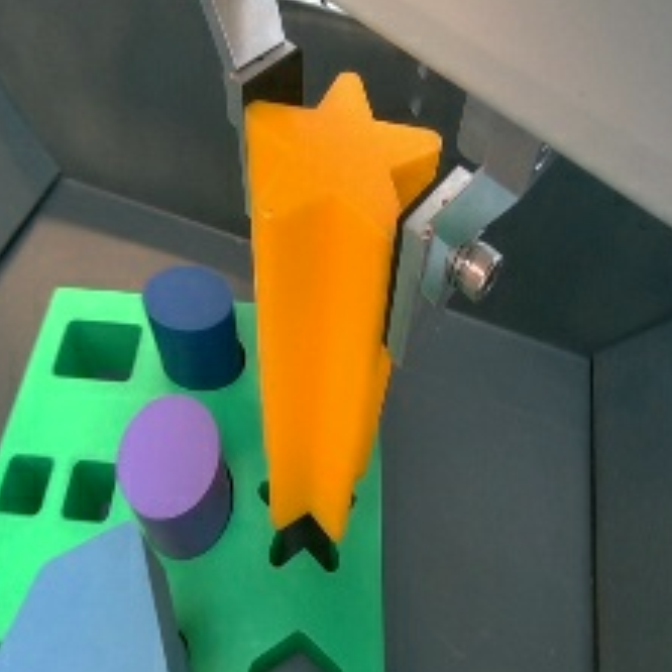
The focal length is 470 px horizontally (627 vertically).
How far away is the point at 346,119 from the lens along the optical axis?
0.142m

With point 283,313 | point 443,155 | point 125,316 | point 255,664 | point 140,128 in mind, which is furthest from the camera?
point 140,128

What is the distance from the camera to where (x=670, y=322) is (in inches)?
13.89

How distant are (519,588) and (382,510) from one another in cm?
9.5

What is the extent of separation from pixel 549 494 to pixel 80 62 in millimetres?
447

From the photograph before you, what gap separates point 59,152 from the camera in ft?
1.410

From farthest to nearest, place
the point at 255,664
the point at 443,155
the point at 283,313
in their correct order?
the point at 443,155 → the point at 255,664 → the point at 283,313

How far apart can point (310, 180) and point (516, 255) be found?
0.283 metres

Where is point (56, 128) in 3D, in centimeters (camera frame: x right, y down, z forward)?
(-25.5, -14.2, 41.9)

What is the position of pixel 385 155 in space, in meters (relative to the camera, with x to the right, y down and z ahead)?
(0.014, -0.038, 0.134)

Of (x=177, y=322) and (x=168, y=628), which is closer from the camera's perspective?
(x=168, y=628)

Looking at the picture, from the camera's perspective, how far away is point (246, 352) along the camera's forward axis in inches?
12.36

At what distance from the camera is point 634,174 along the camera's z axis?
0.067 m

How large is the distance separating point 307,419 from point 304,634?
0.372 feet

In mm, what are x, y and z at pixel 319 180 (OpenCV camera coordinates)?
(-4, -31, 125)

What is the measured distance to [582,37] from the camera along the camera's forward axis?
6.3cm

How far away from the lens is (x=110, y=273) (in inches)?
15.49

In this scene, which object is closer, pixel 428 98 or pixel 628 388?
pixel 428 98

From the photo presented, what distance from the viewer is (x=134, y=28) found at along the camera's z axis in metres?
0.359

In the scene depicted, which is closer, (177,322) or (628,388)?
(177,322)

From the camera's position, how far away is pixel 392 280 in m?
0.125

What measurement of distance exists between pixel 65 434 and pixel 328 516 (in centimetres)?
17.2

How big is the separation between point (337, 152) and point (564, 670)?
0.283 metres
